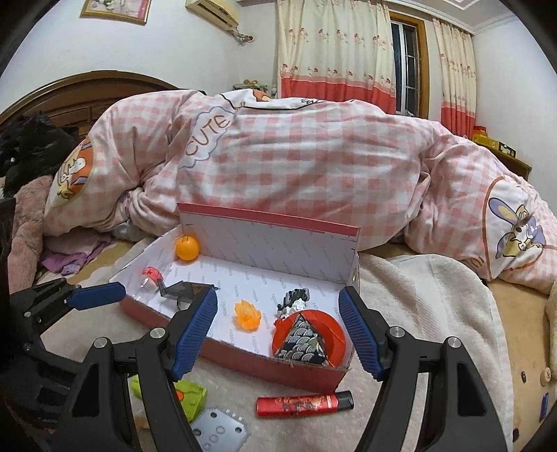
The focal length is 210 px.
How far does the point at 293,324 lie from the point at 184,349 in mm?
131

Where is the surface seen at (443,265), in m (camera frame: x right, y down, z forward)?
(0.255, 0.049, 0.256)

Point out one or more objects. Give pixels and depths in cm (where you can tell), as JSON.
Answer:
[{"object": "cream fleece blanket", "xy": [418, 313], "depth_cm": 21.6}, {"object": "wooden headboard", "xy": [87, 94]}, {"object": "red lighter", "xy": [303, 405], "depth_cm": 13.4}]

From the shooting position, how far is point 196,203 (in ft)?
1.02

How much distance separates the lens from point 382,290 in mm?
272

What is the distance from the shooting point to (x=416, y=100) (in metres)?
1.85

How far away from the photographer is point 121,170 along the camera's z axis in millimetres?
343

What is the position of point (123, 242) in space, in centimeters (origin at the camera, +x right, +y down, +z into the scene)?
(-35.7, 2.1, 39.9)

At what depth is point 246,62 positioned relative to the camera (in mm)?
1967

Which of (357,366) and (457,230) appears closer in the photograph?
(357,366)

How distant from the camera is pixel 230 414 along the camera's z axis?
128mm

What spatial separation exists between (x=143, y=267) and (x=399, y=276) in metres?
0.36

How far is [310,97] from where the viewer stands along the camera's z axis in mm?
2065

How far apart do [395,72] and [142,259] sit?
9.582ft

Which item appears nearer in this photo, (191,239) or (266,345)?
(266,345)

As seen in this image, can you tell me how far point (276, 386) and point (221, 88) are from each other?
2.47 m

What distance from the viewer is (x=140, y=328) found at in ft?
0.66

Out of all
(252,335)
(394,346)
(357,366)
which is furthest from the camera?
(252,335)
